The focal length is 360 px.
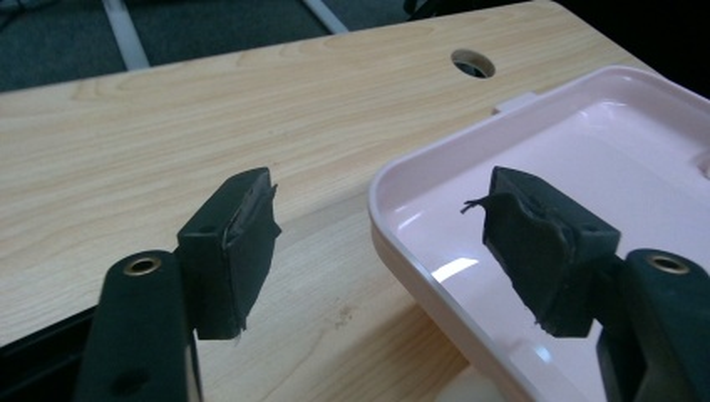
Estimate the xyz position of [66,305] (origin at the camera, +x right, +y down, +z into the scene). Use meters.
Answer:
(-0.145, 0.052, 0.181)

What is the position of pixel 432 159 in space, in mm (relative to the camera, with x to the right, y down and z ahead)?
(32, -17, 150)

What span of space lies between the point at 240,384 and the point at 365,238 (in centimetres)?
10.9

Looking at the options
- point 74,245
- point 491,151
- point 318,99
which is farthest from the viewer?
point 318,99

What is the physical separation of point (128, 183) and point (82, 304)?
0.077 meters

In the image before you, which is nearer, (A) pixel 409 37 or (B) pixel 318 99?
(B) pixel 318 99

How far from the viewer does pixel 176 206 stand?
22.3 centimetres

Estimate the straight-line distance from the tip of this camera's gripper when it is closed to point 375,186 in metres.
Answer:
0.023

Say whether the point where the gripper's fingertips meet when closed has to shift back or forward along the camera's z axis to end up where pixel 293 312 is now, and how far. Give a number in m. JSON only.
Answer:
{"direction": "forward", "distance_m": 0.087}

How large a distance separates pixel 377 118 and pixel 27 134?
24.2 cm

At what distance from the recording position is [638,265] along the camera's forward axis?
0.214 ft

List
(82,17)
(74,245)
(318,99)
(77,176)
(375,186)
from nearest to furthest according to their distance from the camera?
1. (375,186)
2. (74,245)
3. (77,176)
4. (318,99)
5. (82,17)

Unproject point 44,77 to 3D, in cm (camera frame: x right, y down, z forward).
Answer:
(-94.6, -37.6, 109.8)

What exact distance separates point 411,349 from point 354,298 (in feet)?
0.138

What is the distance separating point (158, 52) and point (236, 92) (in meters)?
1.207

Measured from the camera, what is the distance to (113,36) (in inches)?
49.51

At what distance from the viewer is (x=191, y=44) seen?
4.298ft

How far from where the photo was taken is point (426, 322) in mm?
212

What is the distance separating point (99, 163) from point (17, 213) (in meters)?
0.049

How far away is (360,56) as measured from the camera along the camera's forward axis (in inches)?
13.86

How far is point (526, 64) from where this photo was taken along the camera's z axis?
406mm

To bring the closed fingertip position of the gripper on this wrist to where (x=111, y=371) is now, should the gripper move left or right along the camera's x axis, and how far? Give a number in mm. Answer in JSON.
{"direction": "left", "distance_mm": 43}

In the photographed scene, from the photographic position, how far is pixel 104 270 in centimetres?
19.4

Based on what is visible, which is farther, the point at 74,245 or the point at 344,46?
the point at 344,46

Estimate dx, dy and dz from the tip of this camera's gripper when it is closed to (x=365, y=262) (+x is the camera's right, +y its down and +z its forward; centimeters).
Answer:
(-0.3, 3.0, 11.4)

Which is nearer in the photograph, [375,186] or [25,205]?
[375,186]

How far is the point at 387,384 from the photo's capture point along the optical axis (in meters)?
0.189
